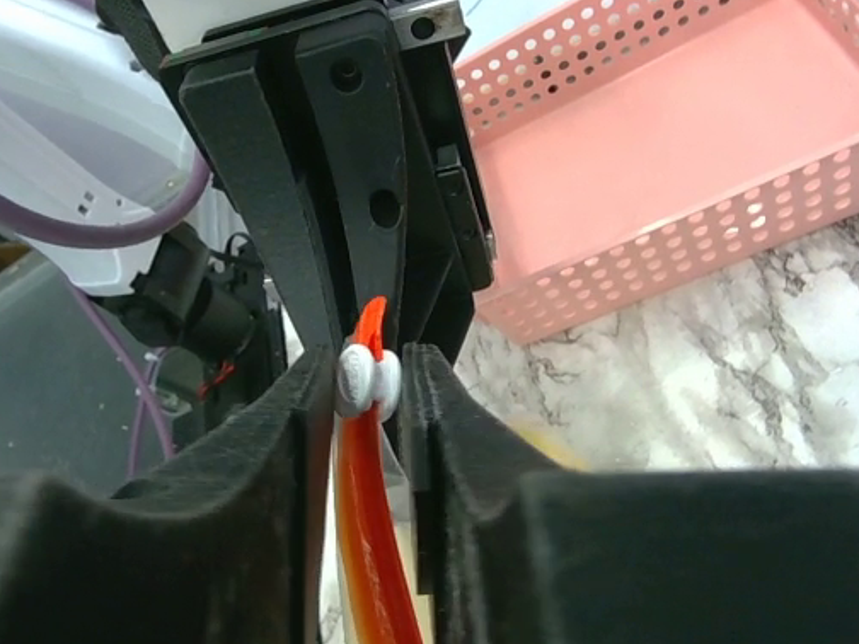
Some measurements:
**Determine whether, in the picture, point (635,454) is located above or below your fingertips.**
Below.

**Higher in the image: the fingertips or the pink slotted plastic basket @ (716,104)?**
The pink slotted plastic basket @ (716,104).

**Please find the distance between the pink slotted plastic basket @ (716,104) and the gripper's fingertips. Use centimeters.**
41.6 cm.

